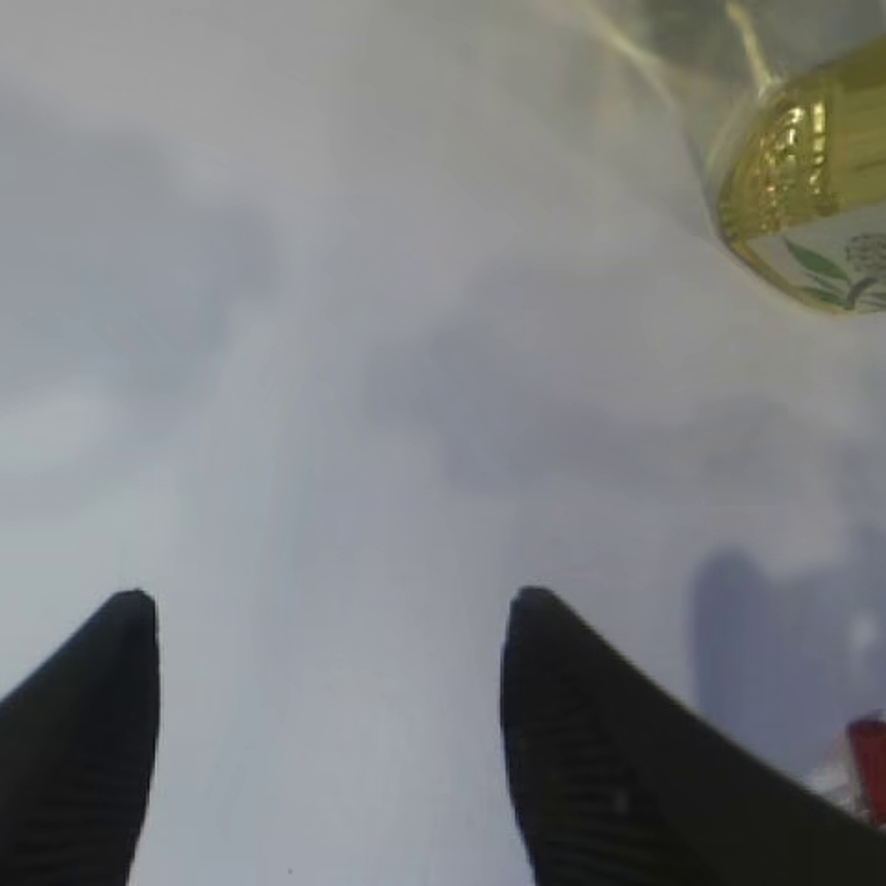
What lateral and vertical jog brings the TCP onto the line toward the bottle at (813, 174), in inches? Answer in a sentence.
To line the gripper up with the bottle at (813, 174), it should move 4.7 inches to the right and 1.8 inches up.
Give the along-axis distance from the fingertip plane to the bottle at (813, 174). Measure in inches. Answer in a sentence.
For the fingertips to be even with the bottle at (813, 174), the arm must advance 5.1 inches.
